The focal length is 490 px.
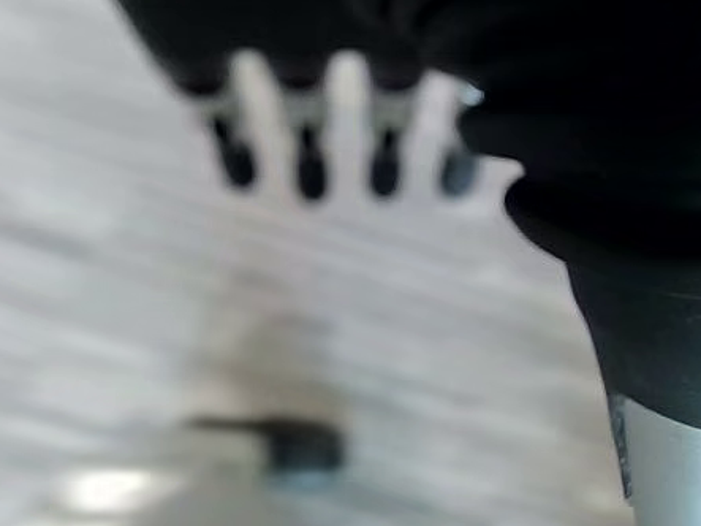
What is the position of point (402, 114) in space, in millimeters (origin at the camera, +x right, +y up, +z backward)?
(15, 42, -143)

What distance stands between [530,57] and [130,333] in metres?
0.59

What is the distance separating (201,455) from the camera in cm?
54.7

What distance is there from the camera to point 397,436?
1.915ft

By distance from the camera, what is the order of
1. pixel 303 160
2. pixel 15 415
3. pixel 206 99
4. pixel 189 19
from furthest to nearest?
pixel 15 415 → pixel 303 160 → pixel 206 99 → pixel 189 19

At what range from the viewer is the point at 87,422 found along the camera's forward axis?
0.54 meters

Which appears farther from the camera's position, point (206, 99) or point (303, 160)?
point (303, 160)

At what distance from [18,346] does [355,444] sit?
1.290 ft

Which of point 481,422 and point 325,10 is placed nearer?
point 325,10

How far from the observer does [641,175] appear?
6.8 centimetres

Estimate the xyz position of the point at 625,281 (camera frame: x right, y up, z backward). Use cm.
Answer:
(4.4, -0.3, -7.8)

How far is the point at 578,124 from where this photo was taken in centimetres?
7.0

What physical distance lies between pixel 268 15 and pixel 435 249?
1.945 feet

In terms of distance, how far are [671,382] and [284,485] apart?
0.53 meters

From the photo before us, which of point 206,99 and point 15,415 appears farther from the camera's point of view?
point 15,415

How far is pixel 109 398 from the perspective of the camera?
0.55 metres

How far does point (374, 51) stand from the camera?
10.4 cm

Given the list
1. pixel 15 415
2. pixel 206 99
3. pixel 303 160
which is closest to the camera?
pixel 206 99

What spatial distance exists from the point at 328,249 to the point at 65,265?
313 millimetres

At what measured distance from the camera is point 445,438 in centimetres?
59.1

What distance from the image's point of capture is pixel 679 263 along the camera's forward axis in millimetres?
70

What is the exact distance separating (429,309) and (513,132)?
0.57 metres

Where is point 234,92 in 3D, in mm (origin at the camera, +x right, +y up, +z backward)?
(-28, 41, -123)
